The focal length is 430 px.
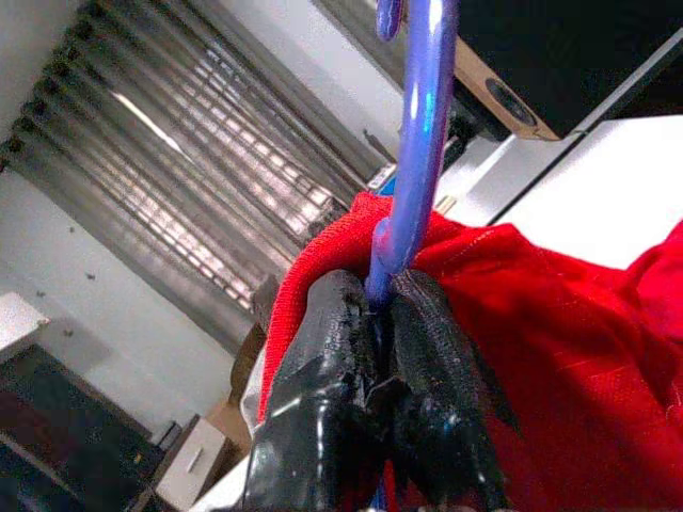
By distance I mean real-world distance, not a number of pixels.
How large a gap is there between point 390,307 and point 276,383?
25mm

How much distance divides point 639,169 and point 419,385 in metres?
0.495

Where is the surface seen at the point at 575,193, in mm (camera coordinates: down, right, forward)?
(-75, 283, 516)

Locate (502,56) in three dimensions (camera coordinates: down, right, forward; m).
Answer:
(-0.307, 0.248, 0.656)

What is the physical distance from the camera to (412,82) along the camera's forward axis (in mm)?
55

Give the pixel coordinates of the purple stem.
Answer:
[416, 160]

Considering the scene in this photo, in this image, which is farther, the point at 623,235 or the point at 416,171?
the point at 623,235

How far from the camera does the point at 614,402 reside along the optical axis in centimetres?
10.1

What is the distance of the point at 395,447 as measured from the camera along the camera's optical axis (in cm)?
6.3

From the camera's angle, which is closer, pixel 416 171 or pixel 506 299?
pixel 416 171

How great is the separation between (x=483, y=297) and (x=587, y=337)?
0.087 ft

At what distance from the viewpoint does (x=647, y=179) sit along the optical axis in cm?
41.7

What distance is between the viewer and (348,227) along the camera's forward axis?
0.322 feet

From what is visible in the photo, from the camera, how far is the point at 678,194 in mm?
366

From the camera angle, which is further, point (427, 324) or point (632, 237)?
point (632, 237)

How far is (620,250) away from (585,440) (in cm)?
32.8

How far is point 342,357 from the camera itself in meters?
0.063

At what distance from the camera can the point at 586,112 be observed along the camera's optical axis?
2.173 ft
